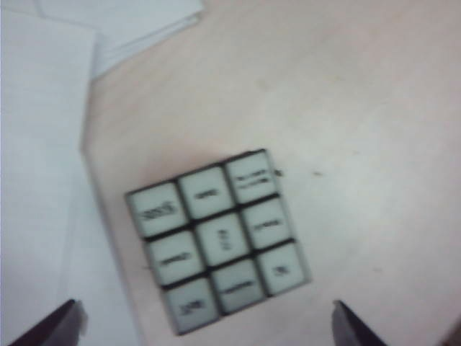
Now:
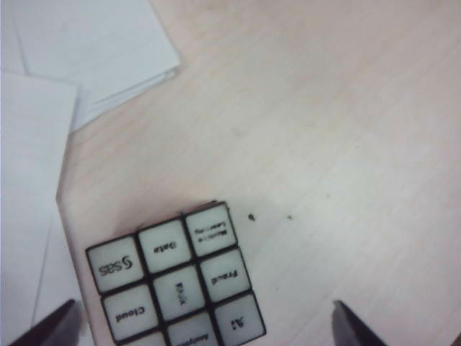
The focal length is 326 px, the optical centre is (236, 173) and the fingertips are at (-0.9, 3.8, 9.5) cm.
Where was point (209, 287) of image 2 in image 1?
[252, 234]
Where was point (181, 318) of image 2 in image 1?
[226, 265]
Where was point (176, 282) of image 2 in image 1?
[219, 229]
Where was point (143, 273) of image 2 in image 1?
[186, 219]
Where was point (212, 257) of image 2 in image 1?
[253, 205]
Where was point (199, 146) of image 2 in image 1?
[225, 99]
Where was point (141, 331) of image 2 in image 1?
[187, 276]
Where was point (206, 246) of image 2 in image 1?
[247, 193]
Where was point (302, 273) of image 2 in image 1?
[330, 229]
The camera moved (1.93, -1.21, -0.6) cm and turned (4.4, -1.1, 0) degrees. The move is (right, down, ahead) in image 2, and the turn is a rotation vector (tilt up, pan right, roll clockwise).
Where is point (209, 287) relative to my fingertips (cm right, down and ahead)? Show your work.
Same point in image 1: (252, 234)
Lens distortion: small
Corrected for the turn = (252, 234) rotated by (-4.4, 1.1, 0) degrees = (259, 260)
Disparity in x = 259 - 209 = 50 px
Pixels from centre = 259 - 236 = 23 px
Depth = (focal length * move right - pixels from centre * move ahead) / disparity = (326 * 1.93 - 23 * (-0.6)) / 50 = (629.18 - (-13.8)) / 50 = 642.98 / 50 = 12.9 cm
Right of the camera = (x - centre x) * depth / focal length = (209 - 236) * 12.9 / 326 = -1.1 cm
Down from the camera = (y - centre y) * depth / focal length = (287 - 173) * 12.9 / 326 = 4.5 cm
Offset = (right, down, depth) - fingertips = (-1.1, 4.5, 12.9) - (-0.9, 3.8, 9.5) = (-0.2, 0.7, 3.4) cm
If I closed now, would that point be between the fingertips? no
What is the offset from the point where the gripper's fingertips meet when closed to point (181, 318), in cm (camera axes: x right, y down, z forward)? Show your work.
Same point in image 1: (226, 265)
Lens distortion: small
Corrected for the turn = (226, 265) rotated by (-4.4, 1.1, 0) degrees = (232, 293)
Disparity in x = 232 - 181 = 51 px
Pixels from centre = 232 - 236 = -4 px
Depth = (focal length * move right - pixels from centre * move ahead) / disparity = (326 * 1.93 - (-4) * (-0.6)) / 51 = (629.18 - 2.4) / 51 = 626.78 / 51 = 12.3 cm
Right of the camera = (x - centre x) * depth / focal length = (181 - 236) * 12.3 / 326 = -2.1 cm
Down from the camera = (y - centre y) * depth / focal length = (318 - 173) * 12.3 / 326 = 5.5 cm
Offset = (right, down, depth) - fingertips = (-2.1, 5.5, 12.3) - (-0.9, 3.8, 9.5) = (-1.2, 1.7, 2.8) cm
If I closed now, would that point be between the fingertips? no
